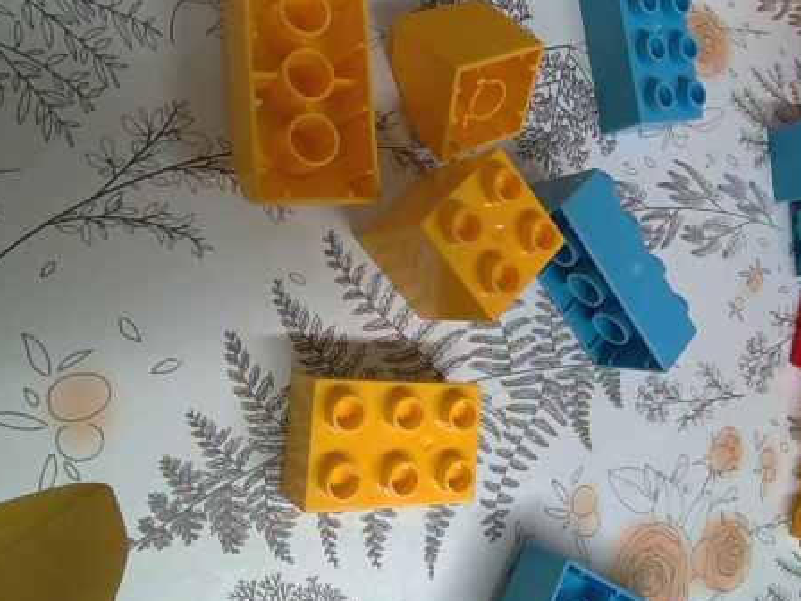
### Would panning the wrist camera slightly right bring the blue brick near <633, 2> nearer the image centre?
yes

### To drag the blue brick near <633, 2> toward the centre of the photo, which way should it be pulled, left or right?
left

